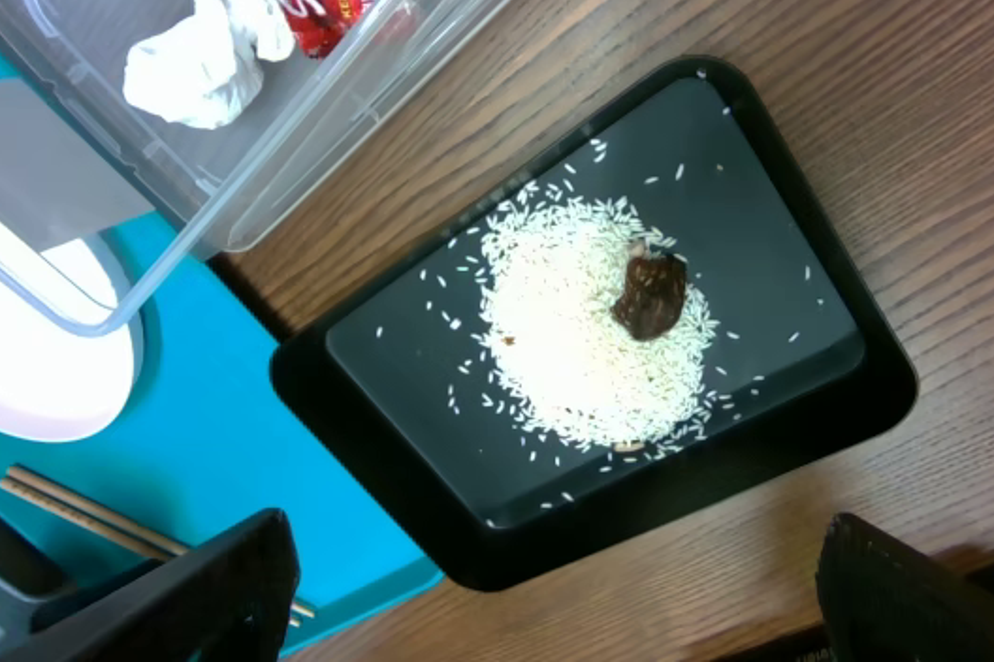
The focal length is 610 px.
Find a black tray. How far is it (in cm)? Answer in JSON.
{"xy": [443, 465], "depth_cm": 37.4}
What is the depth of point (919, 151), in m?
0.259
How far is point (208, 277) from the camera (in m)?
0.340
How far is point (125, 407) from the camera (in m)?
0.398
